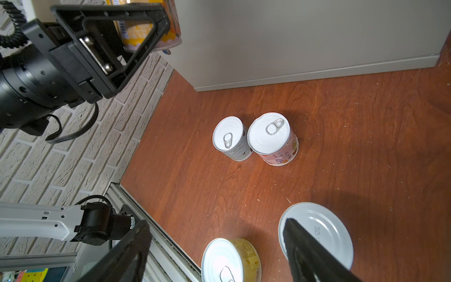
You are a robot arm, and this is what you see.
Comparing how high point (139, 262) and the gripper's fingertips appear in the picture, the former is lower.
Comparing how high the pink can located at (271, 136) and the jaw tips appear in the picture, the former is higher.
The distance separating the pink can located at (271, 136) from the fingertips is 0.205 m.
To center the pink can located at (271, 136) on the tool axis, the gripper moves 0.097 m right and 0.032 m down.
